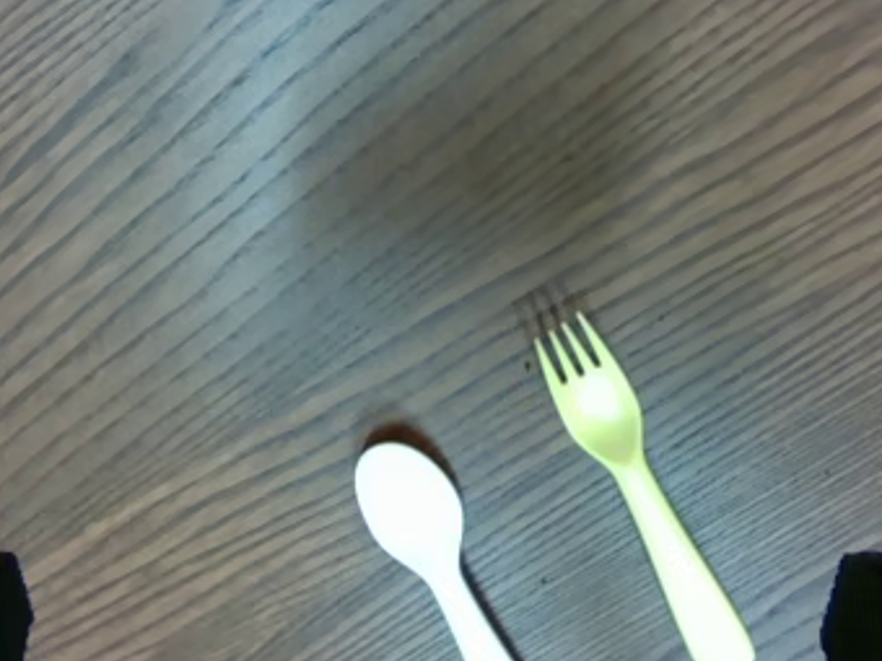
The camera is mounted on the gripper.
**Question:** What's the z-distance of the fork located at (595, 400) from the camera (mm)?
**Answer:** Its depth is about 280 mm.

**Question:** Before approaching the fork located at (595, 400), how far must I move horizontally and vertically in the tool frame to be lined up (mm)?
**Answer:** In gripper coordinates, pointing the fingers straight at the fork located at (595, 400) calls for a shift of 60 mm right and 78 mm down.

